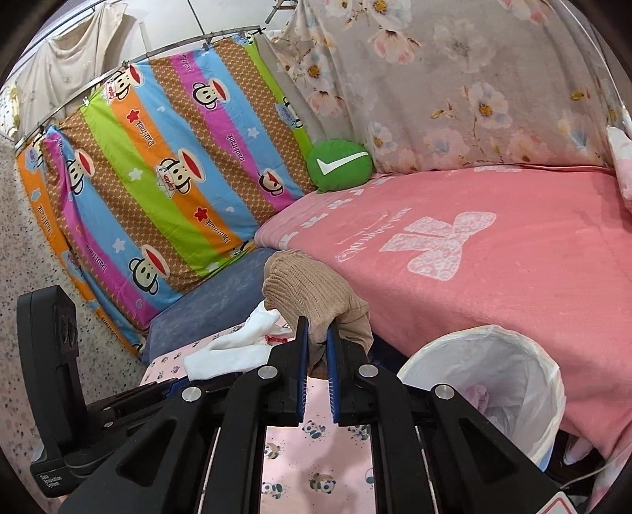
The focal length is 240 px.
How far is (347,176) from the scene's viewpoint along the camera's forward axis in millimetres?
1205

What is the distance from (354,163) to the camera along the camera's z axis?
3.903 ft

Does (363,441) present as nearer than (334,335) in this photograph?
No

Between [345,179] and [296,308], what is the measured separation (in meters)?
1.192

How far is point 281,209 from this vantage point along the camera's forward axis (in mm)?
1249

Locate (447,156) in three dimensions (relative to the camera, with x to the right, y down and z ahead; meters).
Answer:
(0.536, -0.451, 0.833)

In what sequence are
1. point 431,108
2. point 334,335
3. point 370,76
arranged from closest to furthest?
point 334,335, point 431,108, point 370,76

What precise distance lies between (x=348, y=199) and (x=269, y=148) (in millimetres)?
503

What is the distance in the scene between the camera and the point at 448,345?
0.321m

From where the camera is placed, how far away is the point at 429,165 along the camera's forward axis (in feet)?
3.116

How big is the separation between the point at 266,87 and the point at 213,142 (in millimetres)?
444

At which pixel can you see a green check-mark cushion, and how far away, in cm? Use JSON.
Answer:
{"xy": [341, 170], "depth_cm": 120.4}

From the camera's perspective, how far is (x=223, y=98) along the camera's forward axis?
931 mm

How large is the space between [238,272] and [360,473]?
932mm

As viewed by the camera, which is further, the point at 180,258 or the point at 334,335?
the point at 180,258

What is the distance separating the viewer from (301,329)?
109 mm

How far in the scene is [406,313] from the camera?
1.517 ft

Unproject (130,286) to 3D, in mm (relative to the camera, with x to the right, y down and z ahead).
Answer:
(-839, 90, 864)
